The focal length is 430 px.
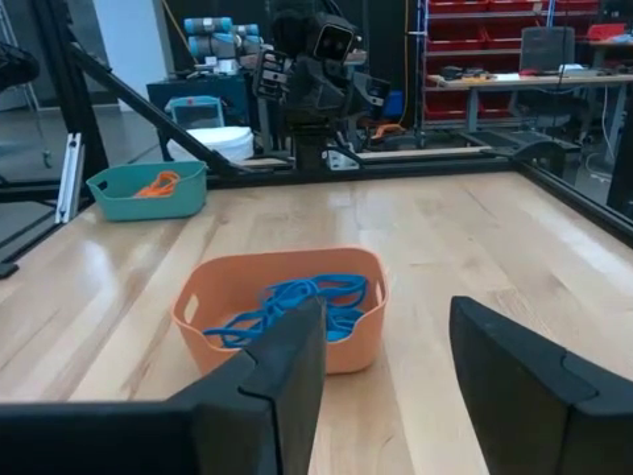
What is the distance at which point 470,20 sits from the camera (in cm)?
330.3

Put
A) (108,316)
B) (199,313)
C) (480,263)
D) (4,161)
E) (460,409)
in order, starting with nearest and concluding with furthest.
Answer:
(460,409) → (199,313) → (108,316) → (480,263) → (4,161)

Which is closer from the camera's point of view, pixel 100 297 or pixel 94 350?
pixel 94 350

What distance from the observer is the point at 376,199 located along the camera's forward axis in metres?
0.652

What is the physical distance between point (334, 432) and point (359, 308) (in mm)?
113

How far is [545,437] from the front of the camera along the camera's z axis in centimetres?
6.3

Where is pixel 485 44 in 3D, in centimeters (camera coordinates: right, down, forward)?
(135.5, -154.4, 332.1)

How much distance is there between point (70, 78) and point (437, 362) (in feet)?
2.221

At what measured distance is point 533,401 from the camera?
66 millimetres

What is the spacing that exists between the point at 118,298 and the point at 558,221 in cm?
52.5

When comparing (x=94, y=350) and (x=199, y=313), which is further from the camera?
(x=94, y=350)

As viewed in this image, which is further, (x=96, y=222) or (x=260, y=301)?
(x=96, y=222)

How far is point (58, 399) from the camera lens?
325 mm

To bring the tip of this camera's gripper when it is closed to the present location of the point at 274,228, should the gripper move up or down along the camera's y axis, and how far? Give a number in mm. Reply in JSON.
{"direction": "up", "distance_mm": 31}

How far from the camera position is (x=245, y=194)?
0.714 metres

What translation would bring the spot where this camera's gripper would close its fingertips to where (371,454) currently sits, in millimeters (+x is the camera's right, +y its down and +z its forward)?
(13, 111, 147)

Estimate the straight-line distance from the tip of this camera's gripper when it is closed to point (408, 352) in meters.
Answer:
0.243

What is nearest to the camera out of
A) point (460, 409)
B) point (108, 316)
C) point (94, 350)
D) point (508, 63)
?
point (460, 409)

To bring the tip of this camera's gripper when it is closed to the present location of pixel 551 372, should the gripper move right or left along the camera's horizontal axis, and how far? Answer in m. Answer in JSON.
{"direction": "right", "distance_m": 0.018}

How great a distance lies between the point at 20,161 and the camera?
12.193 ft

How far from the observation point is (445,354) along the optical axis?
32.8cm

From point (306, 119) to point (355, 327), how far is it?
471 millimetres

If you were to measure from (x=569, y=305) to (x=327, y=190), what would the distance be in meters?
0.420

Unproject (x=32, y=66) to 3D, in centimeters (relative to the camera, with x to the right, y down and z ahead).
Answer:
(-46.1, -27.9, 73.9)

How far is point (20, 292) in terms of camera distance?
47.5 cm

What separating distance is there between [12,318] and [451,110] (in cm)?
350.6

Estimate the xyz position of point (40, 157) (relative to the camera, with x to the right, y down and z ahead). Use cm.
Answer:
(-232.4, -67.5, 382.0)
